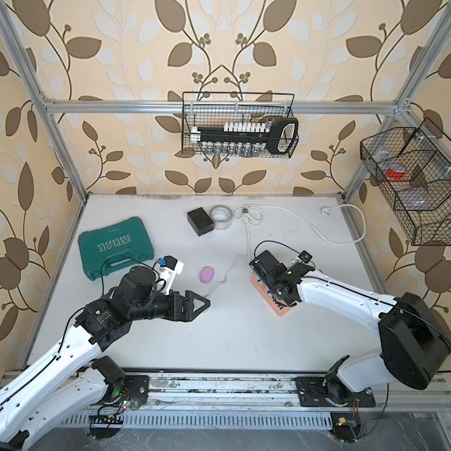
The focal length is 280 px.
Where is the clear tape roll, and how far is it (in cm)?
(222, 216), 114.8 cm
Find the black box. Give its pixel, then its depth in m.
(202, 223), 1.079 m
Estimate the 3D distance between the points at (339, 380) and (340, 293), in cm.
25.8
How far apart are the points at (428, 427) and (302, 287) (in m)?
0.535
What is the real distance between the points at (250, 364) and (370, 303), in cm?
43.5
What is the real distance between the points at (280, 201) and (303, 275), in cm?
65.1
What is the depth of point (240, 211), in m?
1.148
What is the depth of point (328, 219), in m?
1.141
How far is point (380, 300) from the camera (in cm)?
48.1
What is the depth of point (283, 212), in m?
1.163
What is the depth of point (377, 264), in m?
1.065
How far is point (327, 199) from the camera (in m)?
1.215
